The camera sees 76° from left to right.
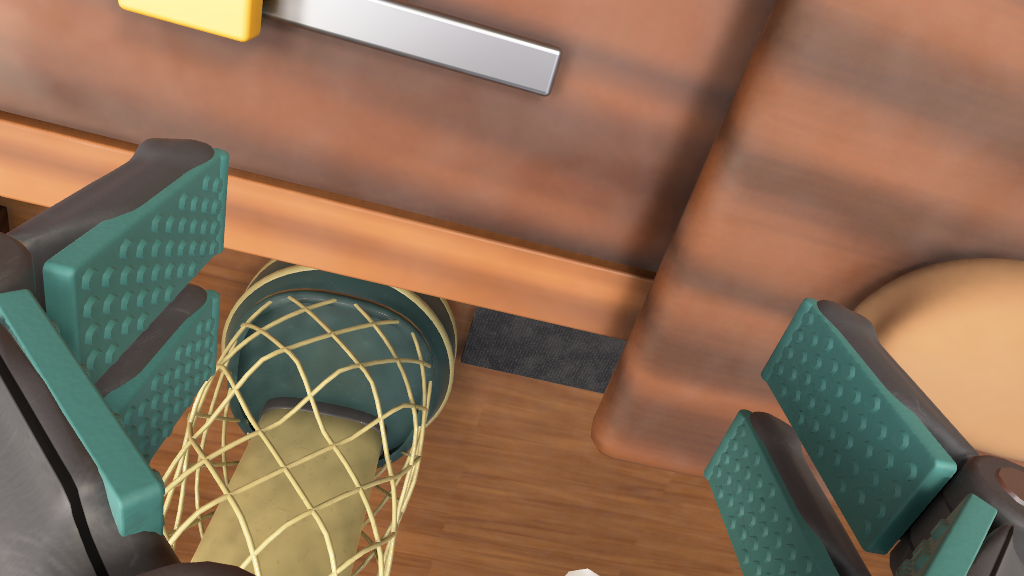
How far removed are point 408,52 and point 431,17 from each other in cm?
1.8

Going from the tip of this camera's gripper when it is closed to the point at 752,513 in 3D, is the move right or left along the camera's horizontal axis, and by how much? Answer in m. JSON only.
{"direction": "right", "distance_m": 0.051}

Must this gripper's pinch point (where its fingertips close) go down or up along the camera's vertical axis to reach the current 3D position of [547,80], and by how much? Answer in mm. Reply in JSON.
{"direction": "up", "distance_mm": 101}

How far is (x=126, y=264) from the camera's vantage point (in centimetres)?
8.9

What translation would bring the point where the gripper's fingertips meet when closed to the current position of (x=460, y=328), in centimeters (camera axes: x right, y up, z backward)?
(-13.4, -9.8, -160.1)

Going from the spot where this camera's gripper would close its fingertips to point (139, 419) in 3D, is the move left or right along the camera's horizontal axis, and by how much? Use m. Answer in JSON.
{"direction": "left", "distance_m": 0.058}

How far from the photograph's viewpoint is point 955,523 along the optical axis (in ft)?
0.266

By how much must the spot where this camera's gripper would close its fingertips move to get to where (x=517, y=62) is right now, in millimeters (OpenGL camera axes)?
(5, 108, -148)

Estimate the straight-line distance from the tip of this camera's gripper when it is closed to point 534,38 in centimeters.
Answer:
19.3

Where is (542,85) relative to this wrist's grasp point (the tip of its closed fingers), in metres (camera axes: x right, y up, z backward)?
(0.016, 0.099, -0.153)

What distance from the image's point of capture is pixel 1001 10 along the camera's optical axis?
0.821ft

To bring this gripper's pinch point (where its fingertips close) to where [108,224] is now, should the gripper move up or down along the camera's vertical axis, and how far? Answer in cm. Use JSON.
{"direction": "up", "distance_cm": 1.8}

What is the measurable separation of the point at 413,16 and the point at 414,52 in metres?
0.014

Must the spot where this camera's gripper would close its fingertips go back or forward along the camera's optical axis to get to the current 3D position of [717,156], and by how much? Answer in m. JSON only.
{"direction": "forward", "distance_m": 0.150}

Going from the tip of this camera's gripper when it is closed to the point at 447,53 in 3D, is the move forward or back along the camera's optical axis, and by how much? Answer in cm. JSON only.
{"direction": "forward", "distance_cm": 14.6}

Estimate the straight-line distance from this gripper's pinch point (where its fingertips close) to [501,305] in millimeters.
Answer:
208

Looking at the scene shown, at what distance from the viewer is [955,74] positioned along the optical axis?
0.857 feet

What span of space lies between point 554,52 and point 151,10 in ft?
0.527

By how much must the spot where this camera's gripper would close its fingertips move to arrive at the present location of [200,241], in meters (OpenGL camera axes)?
(-0.052, 0.018, 0.022)

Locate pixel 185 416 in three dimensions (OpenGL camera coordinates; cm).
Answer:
(-94.1, -37.1, -188.4)
